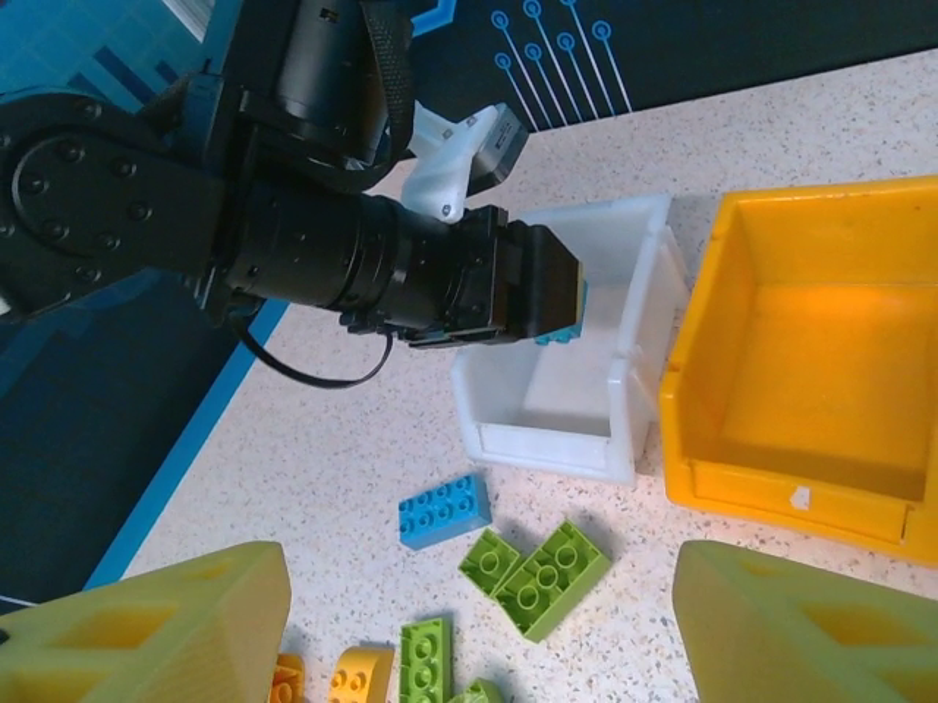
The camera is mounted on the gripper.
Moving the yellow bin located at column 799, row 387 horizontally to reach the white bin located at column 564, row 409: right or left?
left
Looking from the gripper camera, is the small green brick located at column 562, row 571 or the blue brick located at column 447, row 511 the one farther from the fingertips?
the blue brick
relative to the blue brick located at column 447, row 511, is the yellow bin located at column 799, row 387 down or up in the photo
up
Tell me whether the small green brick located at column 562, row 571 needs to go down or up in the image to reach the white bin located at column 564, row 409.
up
